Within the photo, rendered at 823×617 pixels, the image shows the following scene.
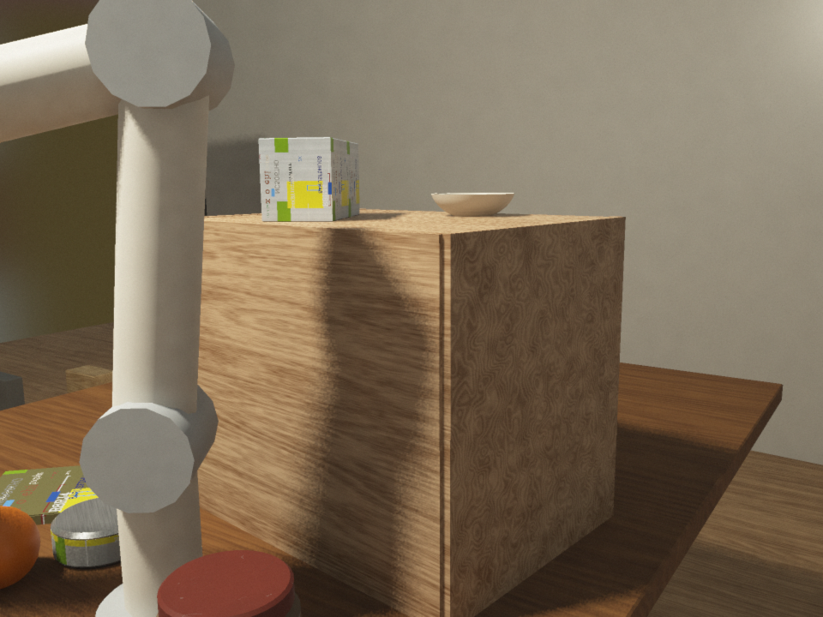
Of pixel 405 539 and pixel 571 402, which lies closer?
pixel 405 539

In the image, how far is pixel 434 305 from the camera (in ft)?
1.712

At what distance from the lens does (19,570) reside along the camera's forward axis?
0.615m

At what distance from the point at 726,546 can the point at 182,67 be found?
6.842 ft

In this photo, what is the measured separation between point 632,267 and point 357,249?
259.2cm

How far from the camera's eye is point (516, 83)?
318.7 cm

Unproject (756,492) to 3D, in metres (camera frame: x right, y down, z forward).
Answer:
(1.132, 0.603, 2.423)

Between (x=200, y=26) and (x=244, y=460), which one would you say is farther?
(x=244, y=460)

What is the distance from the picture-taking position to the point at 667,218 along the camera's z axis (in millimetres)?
2866

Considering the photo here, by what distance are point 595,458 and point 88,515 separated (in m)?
0.479

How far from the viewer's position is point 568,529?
68.5 centimetres

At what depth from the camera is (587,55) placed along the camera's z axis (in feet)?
9.751

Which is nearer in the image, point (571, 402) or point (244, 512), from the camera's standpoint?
point (571, 402)

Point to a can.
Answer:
(87, 536)

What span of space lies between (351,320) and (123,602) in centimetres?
26.8

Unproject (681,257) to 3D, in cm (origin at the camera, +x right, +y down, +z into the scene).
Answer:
(104.4, -19.7, 285.2)

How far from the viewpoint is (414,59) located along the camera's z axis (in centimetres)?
350.3

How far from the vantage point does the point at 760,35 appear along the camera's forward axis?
8.445 ft
